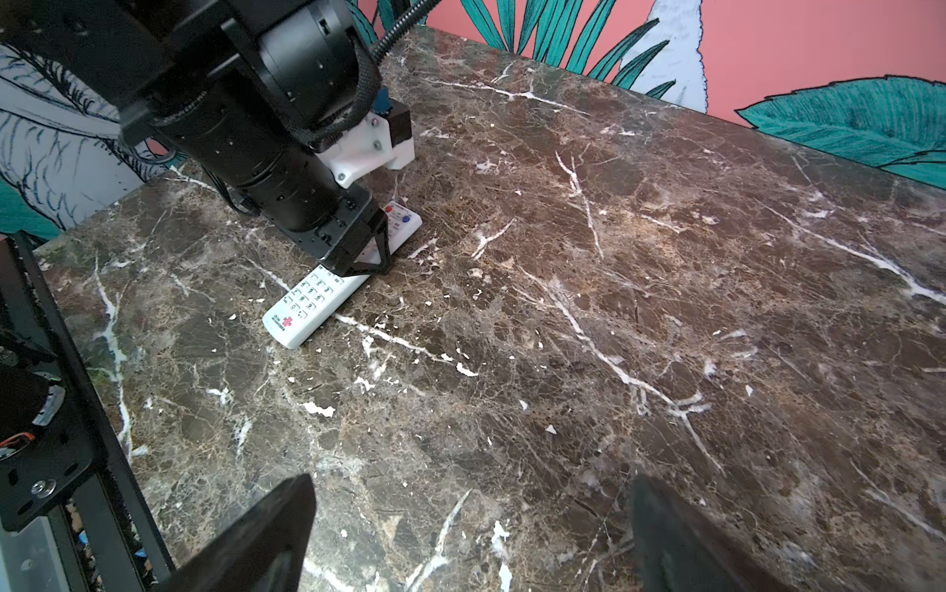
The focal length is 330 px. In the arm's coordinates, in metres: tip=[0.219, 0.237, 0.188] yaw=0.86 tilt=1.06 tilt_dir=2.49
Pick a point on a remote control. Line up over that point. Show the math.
Remote control: at (303, 309)
Where the gripper would land: (488, 525)
Error right in the picture ≈ -0.175 m
Error up in the picture ≈ 0.170 m
Picture right, in the arm's axes = (cos(yaw), sin(yaw)) = (cos(0.86), sin(0.86)) = (0.652, 0.758)
Picture up, in the arm's axes = (-sin(yaw), cos(yaw)) = (-0.758, 0.652)
Move = error right * picture right + error up * picture up = -0.175 * (0.652, 0.758) + 0.170 * (-0.758, 0.652) = (-0.243, -0.022) m
Goal = tip + move = (0.219, 0.237) + (-0.243, -0.022) = (-0.024, 0.215) m
Distance to move = sqrt((-0.243)^2 + (-0.022)^2) = 0.244 m
Lined up before the move (within 0.02 m)? 0.244 >= 0.02, so no
